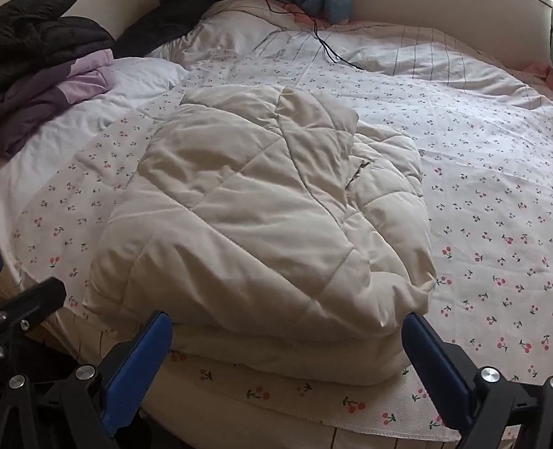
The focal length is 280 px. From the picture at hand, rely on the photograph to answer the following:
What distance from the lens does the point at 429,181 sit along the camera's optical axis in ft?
1.199

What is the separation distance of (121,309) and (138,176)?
11.1 cm

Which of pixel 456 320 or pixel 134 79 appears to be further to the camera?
pixel 134 79

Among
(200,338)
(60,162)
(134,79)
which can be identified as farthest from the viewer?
(134,79)

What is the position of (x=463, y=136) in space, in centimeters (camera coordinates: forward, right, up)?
(44.5, 36.0, 17.5)

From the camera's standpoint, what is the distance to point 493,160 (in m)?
0.387

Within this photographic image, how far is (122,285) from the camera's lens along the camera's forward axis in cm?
16.5

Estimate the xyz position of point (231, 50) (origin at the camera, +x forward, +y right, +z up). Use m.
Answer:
(0.727, -0.137, 0.522)

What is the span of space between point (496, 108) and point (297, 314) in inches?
29.95

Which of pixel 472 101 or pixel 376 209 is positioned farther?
pixel 472 101

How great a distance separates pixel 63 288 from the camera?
4.81 inches

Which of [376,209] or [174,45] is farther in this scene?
[174,45]

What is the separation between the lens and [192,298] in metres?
0.153

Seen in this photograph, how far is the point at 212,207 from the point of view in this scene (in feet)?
0.591

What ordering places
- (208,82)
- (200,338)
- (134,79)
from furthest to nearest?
(208,82)
(134,79)
(200,338)

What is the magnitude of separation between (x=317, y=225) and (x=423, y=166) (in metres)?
0.305

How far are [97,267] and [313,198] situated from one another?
162 millimetres

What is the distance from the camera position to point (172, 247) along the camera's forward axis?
0.159 meters

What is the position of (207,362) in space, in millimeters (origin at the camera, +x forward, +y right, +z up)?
(215, -59, -116)

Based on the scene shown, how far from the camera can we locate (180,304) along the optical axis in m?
0.156

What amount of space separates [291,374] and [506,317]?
238 mm

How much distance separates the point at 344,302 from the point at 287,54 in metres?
0.787

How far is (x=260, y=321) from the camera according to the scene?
0.152m
